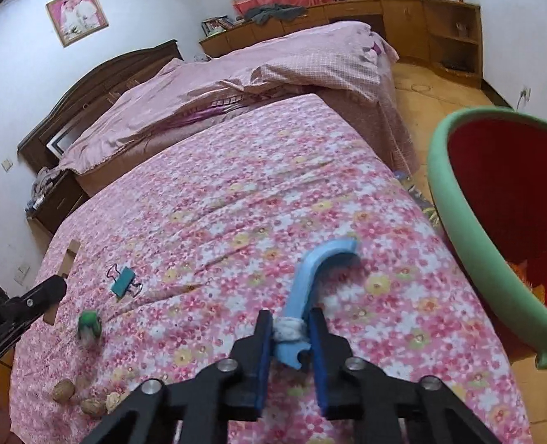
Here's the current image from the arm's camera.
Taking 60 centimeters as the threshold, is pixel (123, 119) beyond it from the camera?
Yep

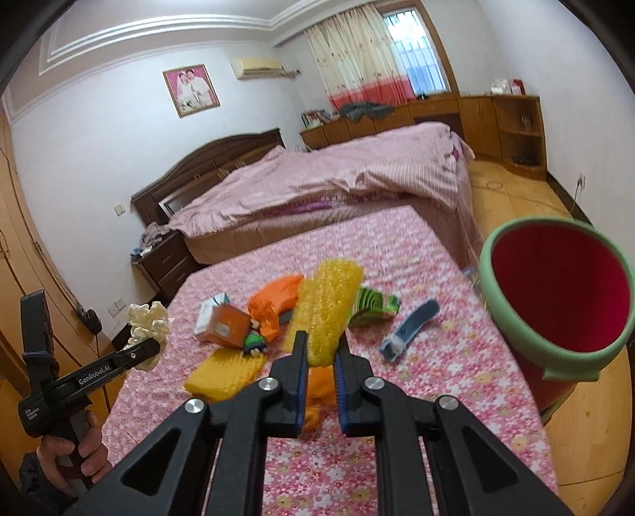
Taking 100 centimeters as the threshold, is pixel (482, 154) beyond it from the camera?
Yep

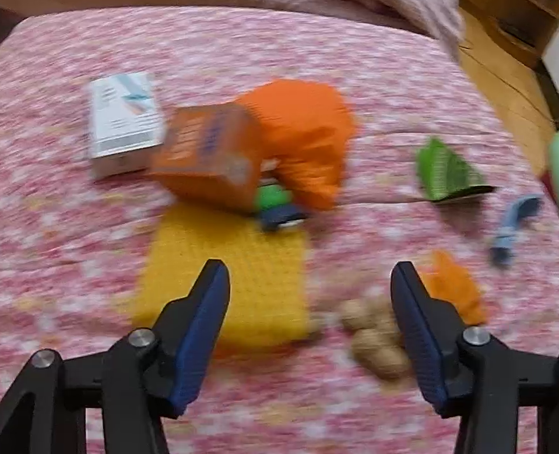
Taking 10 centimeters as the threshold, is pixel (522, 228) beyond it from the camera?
Yep

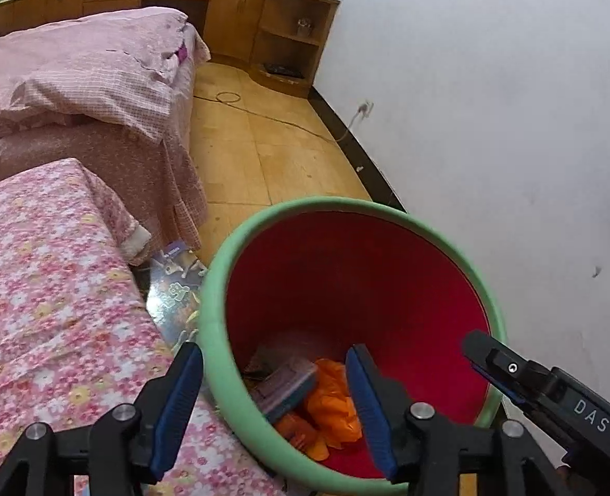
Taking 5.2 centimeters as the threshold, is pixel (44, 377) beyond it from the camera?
Yep

